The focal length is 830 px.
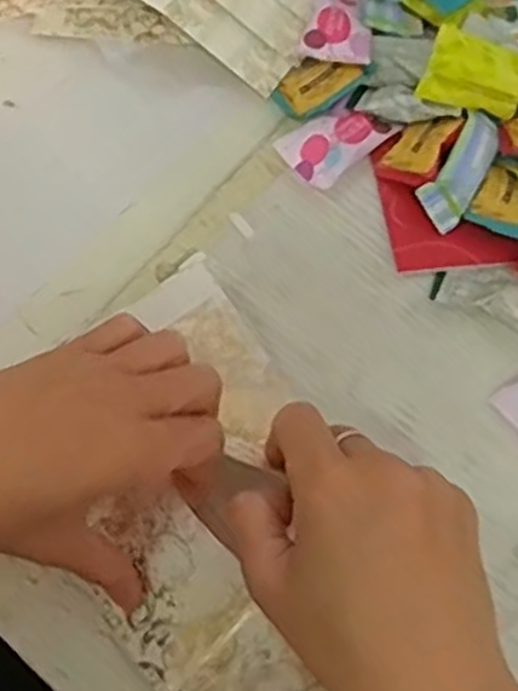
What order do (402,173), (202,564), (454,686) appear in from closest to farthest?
(454,686) → (202,564) → (402,173)

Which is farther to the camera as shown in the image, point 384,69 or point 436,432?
point 384,69

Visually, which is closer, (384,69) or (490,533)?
(490,533)

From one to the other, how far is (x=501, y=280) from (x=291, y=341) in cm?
10.7

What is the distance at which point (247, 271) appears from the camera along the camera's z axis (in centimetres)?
42.7

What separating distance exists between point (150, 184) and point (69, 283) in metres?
0.07

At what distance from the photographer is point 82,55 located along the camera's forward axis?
46.4 cm

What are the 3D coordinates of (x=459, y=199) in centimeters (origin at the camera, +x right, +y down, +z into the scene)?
(9.9, -7.4, 42.6)

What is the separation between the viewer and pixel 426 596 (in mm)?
284

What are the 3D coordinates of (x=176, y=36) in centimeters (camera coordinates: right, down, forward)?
(-4.8, -18.0, 47.2)

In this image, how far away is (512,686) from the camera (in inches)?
11.46

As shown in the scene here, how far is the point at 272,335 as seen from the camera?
41.8 centimetres

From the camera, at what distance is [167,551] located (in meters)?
0.35

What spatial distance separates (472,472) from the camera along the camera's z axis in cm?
40.3

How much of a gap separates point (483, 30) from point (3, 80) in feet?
0.87

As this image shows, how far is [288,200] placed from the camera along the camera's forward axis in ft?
1.44

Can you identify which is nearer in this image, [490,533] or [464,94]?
[490,533]

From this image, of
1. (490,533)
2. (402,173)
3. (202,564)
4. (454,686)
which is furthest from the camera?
(402,173)

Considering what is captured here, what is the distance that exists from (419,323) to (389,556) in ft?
0.55

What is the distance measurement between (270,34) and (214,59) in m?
0.03

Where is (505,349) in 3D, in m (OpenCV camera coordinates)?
(0.117, 0.001, 0.417)

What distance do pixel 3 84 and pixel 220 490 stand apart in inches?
10.72

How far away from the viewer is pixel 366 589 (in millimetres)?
283
